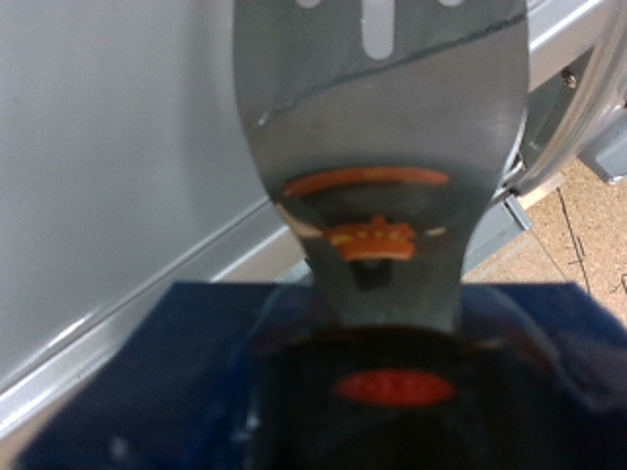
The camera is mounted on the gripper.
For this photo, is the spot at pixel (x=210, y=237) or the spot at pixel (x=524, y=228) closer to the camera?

The spot at pixel (x=210, y=237).

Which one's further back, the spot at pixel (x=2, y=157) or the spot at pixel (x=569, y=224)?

The spot at pixel (x=569, y=224).

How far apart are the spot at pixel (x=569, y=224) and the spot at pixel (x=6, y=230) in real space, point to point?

13.9 inches.

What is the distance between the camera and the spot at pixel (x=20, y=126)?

6.3 inches.

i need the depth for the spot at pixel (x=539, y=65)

6.9 inches.

